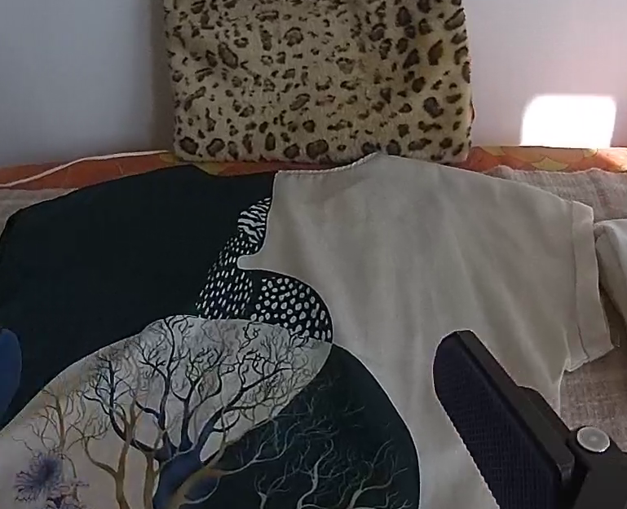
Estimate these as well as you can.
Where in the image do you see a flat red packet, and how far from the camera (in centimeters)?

I can't answer that: there isn't a flat red packet in the photo.

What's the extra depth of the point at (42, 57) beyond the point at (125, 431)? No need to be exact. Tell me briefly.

The point at (42, 57) is 33 centimeters farther back.

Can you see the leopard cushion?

Yes.

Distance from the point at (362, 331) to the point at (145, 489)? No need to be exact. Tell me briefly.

Best guess: 19 centimeters.

